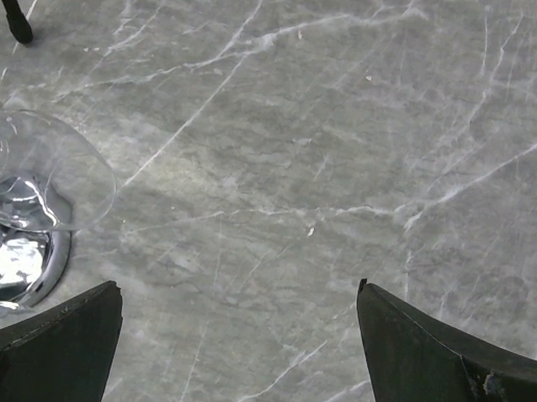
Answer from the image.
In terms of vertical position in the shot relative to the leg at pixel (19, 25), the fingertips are further down.
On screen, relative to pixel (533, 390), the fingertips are higher.
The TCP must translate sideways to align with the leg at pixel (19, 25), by 216 mm to the left.
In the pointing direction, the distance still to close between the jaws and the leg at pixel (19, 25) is 316 mm.
